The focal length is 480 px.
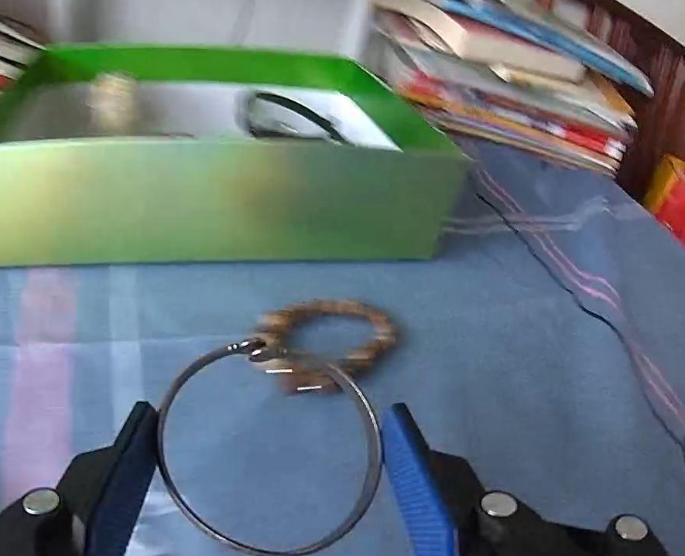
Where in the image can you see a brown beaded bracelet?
[381,339]

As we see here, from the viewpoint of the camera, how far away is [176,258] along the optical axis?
242mm

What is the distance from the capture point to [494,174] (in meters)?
0.44

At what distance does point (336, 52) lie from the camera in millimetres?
602

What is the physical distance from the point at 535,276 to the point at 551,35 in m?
0.26

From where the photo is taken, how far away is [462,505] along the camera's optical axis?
3.10 inches

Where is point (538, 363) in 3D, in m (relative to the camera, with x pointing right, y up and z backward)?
(0.113, -0.047, -0.254)

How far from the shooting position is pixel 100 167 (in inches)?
7.62

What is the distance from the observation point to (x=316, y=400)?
0.20 meters

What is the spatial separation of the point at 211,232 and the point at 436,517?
7.62 inches

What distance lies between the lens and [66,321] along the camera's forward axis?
197 mm

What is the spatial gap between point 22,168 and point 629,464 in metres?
0.34

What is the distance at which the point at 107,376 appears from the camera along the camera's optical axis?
0.596ft

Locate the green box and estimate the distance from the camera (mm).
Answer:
(206, 209), 228 mm

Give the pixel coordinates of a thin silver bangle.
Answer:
(191, 507)

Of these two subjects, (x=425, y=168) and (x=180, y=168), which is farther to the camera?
(x=425, y=168)

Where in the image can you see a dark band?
(292, 116)

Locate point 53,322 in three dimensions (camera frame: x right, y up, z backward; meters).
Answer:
(-0.135, -0.021, -0.193)

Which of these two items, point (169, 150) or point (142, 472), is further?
point (169, 150)

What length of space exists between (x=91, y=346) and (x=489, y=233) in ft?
0.94
